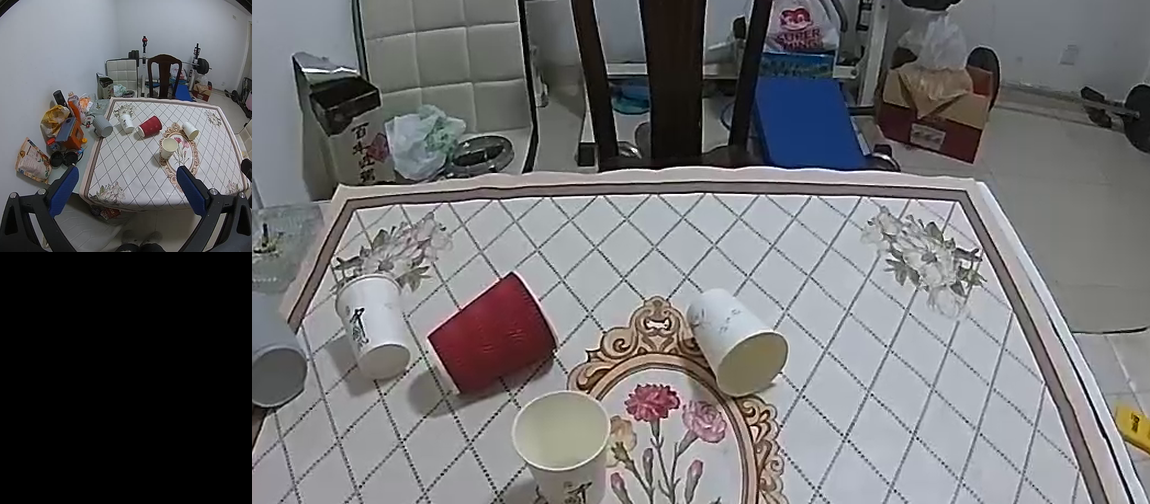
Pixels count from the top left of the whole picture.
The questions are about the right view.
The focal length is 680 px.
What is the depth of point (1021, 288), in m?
0.719
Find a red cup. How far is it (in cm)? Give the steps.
Position in the image: (496, 333)
Endpoints: (449, 376), (541, 309)
Apparent span = √((541 − 449)² + (376 − 309)²) = 114 px
True span ≈ 10.1 cm
Distance from the camera = focal length × true span ÷ apparent span = 680 × 10.1 ÷ 114 = 60.2 cm
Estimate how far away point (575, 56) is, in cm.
231.6
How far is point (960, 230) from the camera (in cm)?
78.6
